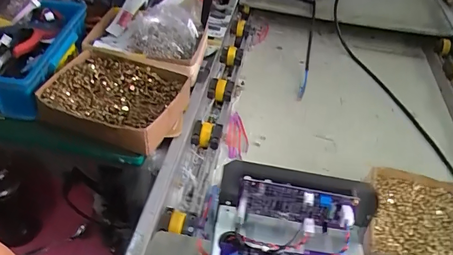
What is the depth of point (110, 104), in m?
0.680
